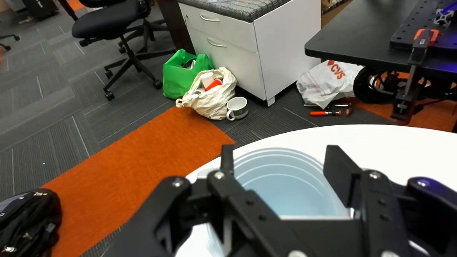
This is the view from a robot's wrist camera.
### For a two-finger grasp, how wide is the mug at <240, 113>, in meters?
0.111 m

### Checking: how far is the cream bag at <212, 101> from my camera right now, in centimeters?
140.8 cm

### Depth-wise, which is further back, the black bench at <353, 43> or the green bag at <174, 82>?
the green bag

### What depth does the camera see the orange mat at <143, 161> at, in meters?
1.358 m

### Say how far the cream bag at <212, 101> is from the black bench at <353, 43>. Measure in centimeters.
98.9 cm

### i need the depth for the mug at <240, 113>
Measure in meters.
1.412 m

